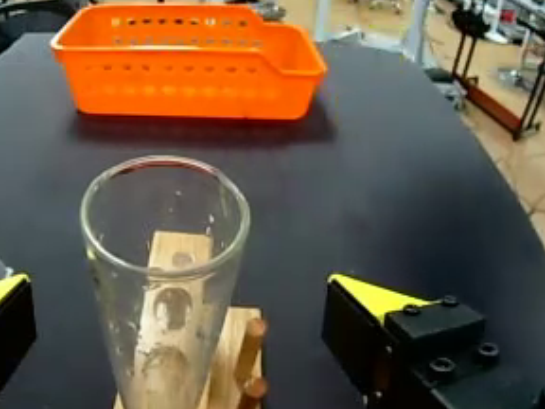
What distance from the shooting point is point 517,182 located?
1.757 meters

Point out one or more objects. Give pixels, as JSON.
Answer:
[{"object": "clear glass test tube", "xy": [161, 231]}]

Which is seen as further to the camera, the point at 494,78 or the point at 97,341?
the point at 494,78

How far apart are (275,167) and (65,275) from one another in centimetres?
21.6

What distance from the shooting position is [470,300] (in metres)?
0.301

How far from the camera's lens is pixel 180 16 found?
1.536 ft

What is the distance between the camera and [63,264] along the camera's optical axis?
27.2cm

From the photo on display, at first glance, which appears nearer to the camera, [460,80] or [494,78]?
[460,80]

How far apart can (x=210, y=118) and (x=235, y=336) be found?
26.2cm

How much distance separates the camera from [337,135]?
0.442m

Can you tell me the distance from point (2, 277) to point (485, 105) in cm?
258.9

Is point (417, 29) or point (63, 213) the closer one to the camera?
point (63, 213)

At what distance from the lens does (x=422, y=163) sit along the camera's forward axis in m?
0.425

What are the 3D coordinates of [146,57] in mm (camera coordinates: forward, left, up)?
(359, 120, 143)

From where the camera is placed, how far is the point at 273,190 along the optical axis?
0.365 metres

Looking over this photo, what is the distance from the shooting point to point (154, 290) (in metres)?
0.068

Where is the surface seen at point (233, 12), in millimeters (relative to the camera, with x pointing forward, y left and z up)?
(476, 43, 247)

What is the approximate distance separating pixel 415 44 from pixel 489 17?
2.234 meters
